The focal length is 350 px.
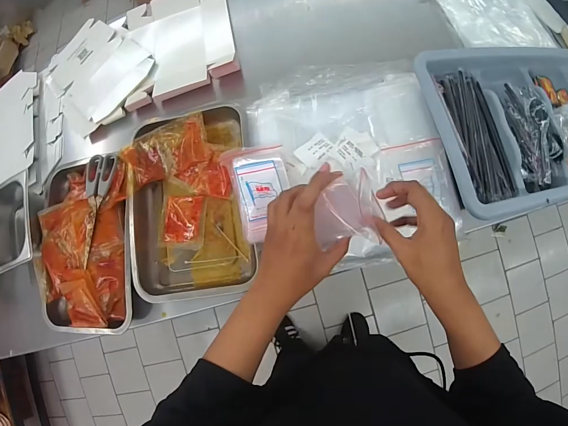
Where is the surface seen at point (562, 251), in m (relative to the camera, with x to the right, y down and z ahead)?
(1.304, 0.145, 1.257)

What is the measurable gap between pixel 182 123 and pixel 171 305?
1.002ft

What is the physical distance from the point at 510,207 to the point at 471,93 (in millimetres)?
207

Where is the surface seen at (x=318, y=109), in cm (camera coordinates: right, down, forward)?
(5.7, -17.8, 58.1)

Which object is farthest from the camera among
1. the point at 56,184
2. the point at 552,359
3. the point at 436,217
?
the point at 552,359

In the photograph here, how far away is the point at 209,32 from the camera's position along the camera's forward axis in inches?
25.61

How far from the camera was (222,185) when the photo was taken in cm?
57.3

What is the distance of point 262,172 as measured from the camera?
0.513 meters

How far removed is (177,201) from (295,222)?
0.288 meters

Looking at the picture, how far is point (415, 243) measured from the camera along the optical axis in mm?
337

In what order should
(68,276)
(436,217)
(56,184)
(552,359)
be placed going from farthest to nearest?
(552,359) → (56,184) → (68,276) → (436,217)

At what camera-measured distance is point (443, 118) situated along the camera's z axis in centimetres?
47.4

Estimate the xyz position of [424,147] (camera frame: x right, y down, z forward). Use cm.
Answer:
(22.0, -10.7, 51.9)

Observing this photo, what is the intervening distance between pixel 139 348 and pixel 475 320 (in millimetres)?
1450

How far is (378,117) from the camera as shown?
0.563m

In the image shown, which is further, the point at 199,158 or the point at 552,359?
the point at 552,359

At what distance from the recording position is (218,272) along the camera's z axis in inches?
21.54

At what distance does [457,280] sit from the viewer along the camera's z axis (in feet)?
1.065

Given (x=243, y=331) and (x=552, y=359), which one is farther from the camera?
(x=552, y=359)

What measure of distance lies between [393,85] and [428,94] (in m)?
0.091

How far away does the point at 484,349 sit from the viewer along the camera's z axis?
12.36 inches

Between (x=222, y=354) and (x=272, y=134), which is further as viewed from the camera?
(x=272, y=134)

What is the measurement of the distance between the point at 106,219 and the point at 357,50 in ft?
1.744
